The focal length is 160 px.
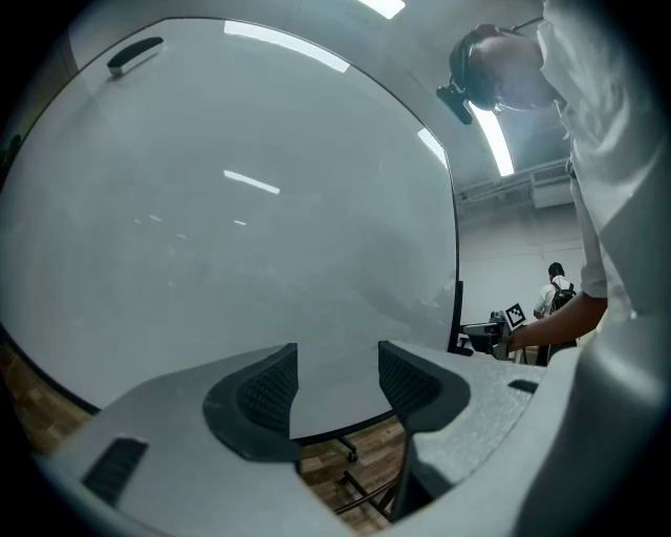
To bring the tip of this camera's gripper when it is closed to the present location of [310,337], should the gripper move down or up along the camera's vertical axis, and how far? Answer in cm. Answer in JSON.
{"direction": "down", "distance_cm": 3.6}

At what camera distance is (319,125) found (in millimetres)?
217

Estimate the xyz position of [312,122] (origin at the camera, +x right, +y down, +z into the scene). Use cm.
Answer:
(-4.1, -24.4, 21.0)

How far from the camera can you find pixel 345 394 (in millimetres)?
213

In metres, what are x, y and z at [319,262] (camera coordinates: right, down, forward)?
(-0.023, -0.005, 0.204)

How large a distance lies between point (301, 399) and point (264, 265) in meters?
0.183

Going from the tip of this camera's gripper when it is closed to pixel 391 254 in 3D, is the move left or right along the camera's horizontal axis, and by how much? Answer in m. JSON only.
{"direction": "right", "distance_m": 0.091}

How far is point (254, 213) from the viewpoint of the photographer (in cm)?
16.3

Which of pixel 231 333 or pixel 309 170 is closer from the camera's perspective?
pixel 231 333

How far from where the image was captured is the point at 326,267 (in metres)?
0.209

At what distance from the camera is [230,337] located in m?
0.141

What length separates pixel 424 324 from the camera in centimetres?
32.3

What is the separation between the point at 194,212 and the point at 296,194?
121 millimetres

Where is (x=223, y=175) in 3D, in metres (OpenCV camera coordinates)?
(-0.130, -0.105, 0.144)

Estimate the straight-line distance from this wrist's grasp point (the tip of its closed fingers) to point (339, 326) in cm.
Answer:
10.9

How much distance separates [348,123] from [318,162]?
0.147m

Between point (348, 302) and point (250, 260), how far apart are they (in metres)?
0.142

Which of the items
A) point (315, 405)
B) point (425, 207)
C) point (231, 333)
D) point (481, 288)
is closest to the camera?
point (231, 333)

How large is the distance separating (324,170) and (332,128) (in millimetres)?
105

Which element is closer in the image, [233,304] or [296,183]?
[233,304]

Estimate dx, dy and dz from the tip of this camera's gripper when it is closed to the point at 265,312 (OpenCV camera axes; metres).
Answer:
(-0.087, -0.003, 0.054)

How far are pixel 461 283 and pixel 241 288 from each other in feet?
1.856

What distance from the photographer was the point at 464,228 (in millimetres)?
2965

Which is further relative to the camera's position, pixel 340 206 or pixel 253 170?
pixel 340 206

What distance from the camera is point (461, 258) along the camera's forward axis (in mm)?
2922

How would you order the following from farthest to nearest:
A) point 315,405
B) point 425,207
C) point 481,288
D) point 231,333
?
point 481,288, point 425,207, point 315,405, point 231,333

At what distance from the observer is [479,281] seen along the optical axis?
8.184ft
